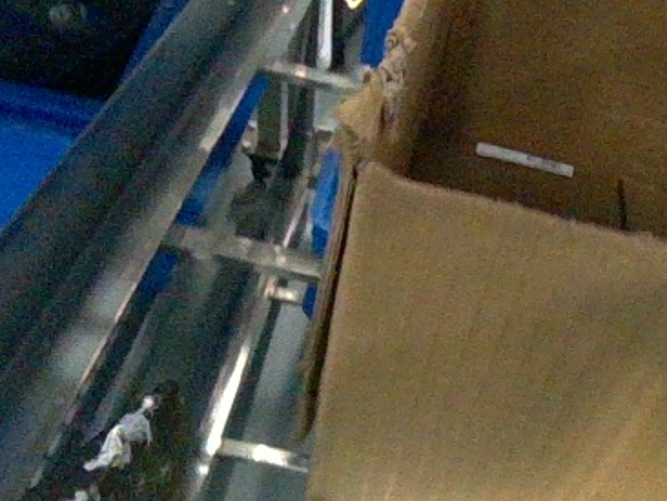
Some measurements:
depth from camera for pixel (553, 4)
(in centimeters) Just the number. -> 43.1
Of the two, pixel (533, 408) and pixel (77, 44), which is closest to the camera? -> pixel (533, 408)
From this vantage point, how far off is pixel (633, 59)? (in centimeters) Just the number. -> 44.0
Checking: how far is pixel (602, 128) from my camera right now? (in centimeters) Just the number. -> 47.7
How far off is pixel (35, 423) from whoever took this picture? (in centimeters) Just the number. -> 37.7
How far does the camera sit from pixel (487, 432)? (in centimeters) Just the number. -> 22.5
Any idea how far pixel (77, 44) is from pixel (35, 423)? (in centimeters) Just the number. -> 38.4
